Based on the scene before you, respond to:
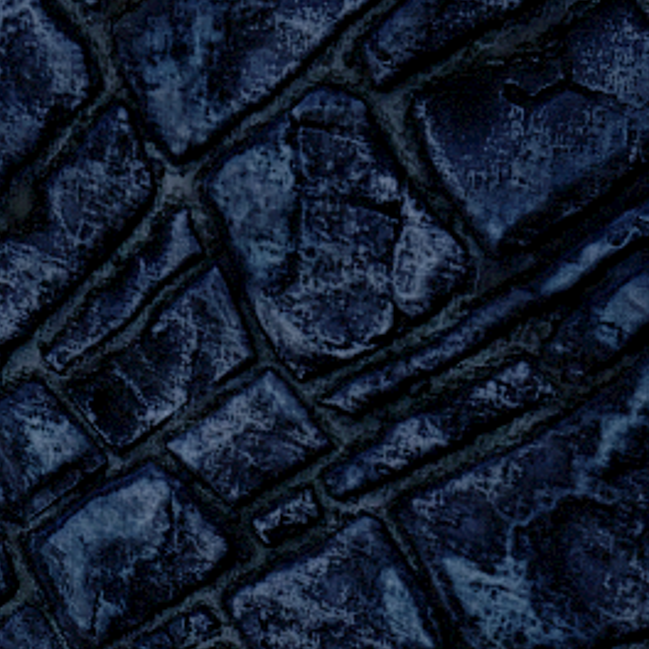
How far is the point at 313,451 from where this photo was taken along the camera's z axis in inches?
112

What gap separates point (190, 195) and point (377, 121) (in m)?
0.73

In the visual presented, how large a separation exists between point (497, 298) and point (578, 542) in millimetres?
841

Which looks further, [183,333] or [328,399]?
[183,333]

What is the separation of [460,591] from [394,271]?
1.15 meters

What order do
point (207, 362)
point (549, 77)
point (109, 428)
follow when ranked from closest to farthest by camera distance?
point (549, 77), point (207, 362), point (109, 428)

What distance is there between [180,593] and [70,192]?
5.49 feet

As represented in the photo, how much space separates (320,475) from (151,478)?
0.78m

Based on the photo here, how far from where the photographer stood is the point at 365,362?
2.68 metres

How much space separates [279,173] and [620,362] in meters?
1.25

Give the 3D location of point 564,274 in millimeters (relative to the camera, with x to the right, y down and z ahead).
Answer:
(714, -135, 2354)

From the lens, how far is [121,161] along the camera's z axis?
293 cm

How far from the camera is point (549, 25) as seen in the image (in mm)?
2257

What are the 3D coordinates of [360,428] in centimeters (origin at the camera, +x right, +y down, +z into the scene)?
(13, 38, 274)

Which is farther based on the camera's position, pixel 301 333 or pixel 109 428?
pixel 109 428

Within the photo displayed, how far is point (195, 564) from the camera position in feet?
10.4

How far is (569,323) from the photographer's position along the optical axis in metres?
2.37

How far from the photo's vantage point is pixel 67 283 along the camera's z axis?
3.15 m

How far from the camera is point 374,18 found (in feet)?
8.06

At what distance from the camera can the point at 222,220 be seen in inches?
110

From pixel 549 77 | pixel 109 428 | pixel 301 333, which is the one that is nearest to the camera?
pixel 549 77

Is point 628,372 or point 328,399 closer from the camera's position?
point 628,372

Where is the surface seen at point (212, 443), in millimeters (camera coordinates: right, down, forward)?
(-429, 477, 3020)
